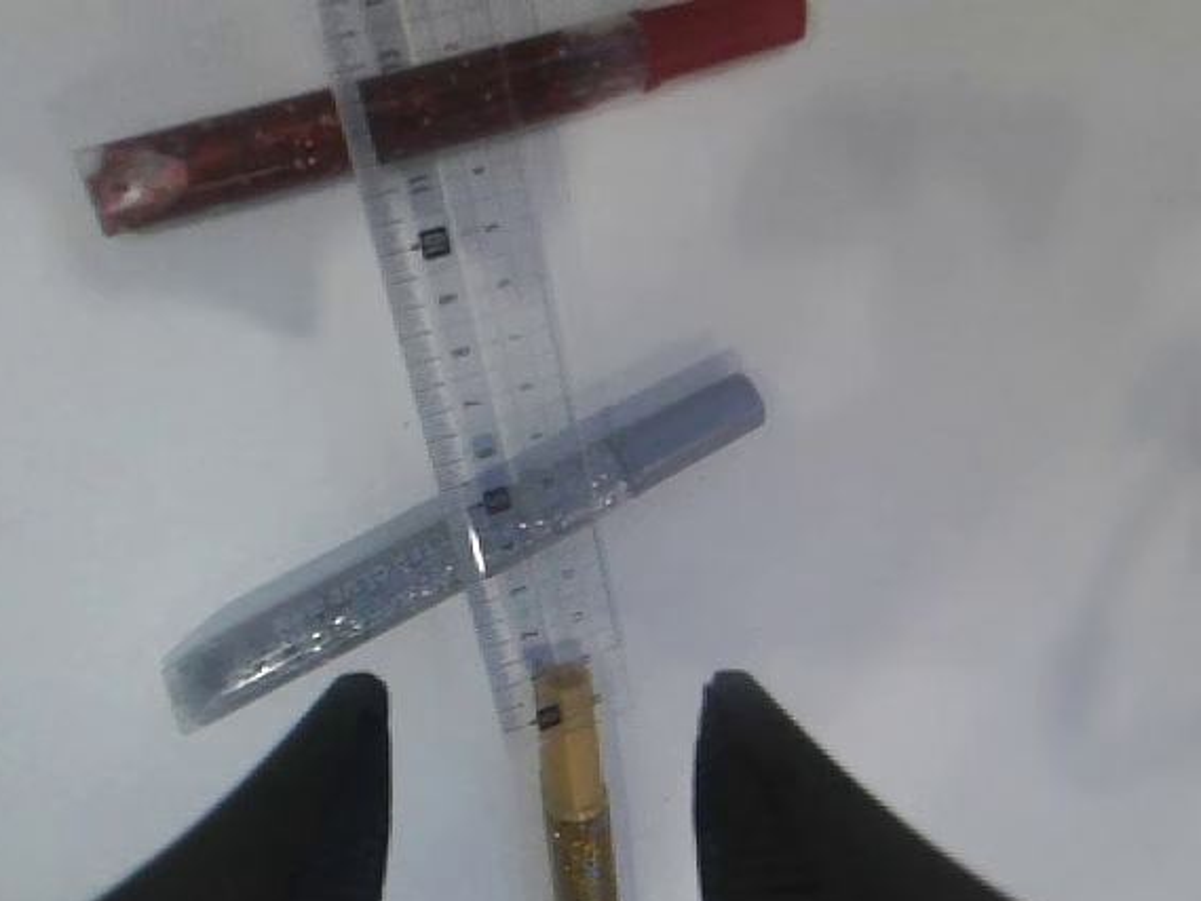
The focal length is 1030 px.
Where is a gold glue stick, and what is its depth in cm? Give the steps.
Pixel: (579, 847)
Edges: (548, 841), (613, 834)
Size in the image = sqrt((613 - 548)^2 + (841 - 834)^2) = 65 px
Actual size ≈ 1.5 cm
Distance from the camera = focal length * actual size / size in the image = 1030 * 1.5 / 65 = 23.8 cm
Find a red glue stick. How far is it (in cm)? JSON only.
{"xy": [442, 117], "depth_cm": 18.0}
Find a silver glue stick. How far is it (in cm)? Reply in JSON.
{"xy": [463, 549], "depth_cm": 20.6}
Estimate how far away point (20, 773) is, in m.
0.201
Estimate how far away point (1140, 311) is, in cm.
24.9
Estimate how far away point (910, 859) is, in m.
0.080
